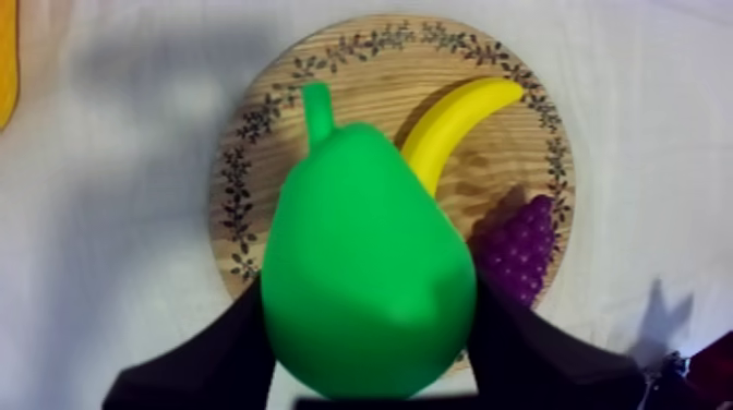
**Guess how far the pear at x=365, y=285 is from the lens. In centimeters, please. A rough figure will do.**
Roughly 10 cm.

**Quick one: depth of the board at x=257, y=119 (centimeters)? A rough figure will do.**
Roughly 31 cm.

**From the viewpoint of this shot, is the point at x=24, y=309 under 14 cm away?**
Nope.

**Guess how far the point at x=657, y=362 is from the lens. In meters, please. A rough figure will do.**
Roughly 0.51 m.

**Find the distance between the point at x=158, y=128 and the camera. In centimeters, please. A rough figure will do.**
Roughly 31 cm.

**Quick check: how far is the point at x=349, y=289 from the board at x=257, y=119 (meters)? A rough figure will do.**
Roughly 0.24 m.

